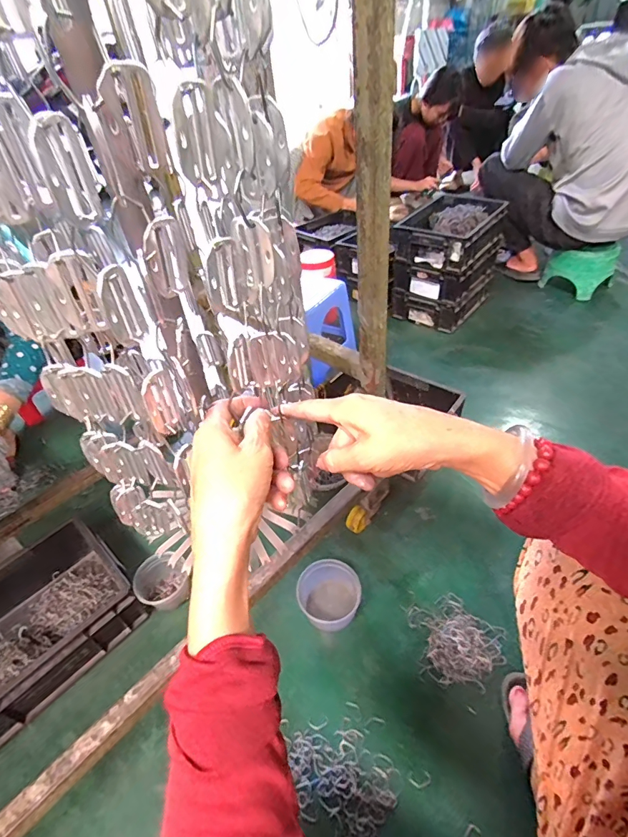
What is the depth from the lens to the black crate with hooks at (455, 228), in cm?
137.6
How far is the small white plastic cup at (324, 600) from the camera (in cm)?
76.6
